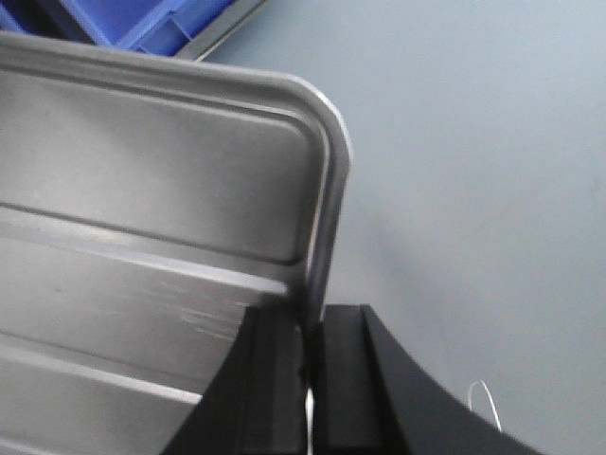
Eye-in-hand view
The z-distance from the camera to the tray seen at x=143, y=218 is 12.9 cm.
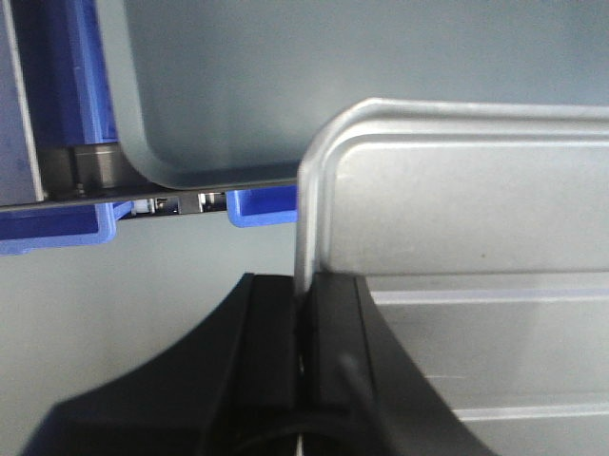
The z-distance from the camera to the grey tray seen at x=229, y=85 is 25.6 cm.
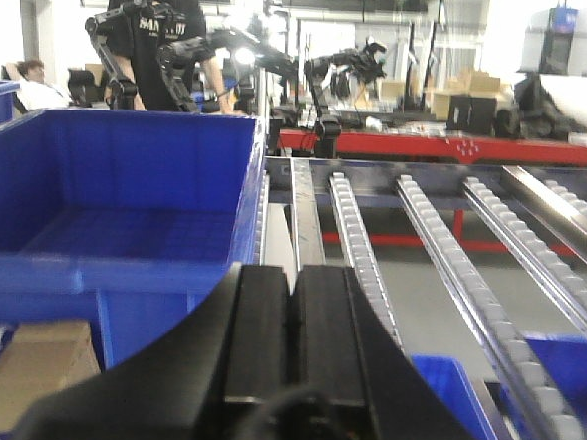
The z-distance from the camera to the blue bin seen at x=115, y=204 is 79.6 cm.
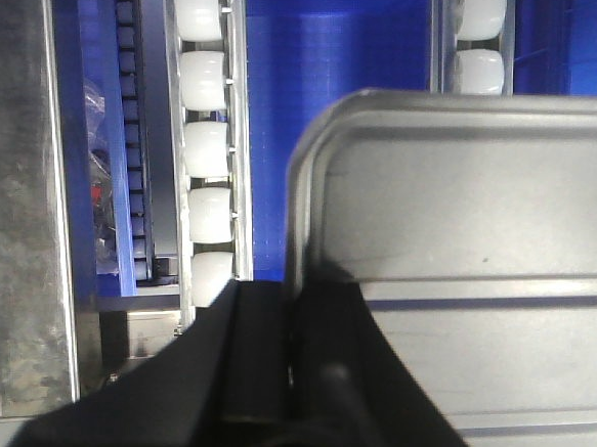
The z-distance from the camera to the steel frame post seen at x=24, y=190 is 23.0 cm.
